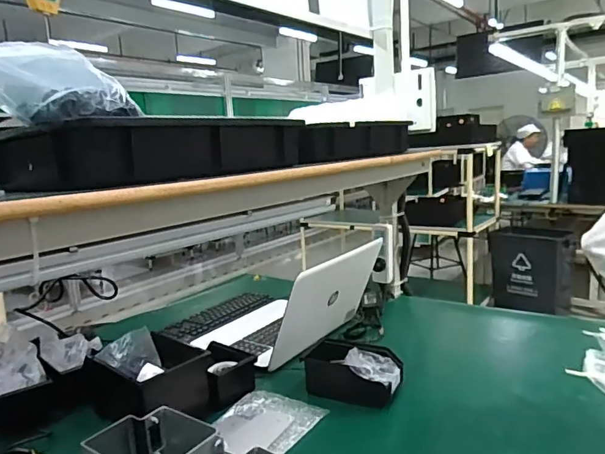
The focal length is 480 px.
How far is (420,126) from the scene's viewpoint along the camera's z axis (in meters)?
1.355

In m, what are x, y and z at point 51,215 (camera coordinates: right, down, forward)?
(-0.258, -0.012, 0.475)

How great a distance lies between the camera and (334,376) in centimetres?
92.4

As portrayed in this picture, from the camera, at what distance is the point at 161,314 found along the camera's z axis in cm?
139.7

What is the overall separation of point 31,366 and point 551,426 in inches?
34.94

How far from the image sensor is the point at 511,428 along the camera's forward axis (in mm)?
800

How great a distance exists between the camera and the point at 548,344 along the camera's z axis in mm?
1092

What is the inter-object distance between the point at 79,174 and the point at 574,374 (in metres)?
0.936

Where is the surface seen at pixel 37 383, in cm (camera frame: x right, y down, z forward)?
(-47.2, 27.9, 82.4)

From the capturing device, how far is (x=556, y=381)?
0.927m

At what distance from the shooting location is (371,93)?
1338 mm

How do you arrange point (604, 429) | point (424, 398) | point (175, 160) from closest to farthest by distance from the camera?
point (175, 160), point (604, 429), point (424, 398)

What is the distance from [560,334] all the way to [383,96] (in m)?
0.715

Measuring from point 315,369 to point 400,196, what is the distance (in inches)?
25.15

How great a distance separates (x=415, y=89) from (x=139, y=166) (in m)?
0.968

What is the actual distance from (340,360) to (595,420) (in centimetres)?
41.3

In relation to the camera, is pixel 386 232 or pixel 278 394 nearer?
pixel 278 394

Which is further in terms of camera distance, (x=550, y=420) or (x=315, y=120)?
(x=315, y=120)

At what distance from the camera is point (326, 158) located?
1.008m

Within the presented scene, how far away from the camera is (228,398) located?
2.886ft

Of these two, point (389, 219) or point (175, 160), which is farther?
point (389, 219)

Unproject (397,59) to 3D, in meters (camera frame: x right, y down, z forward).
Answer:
(0.262, -0.466, 1.359)

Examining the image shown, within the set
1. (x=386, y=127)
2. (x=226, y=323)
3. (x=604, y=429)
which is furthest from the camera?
(x=226, y=323)
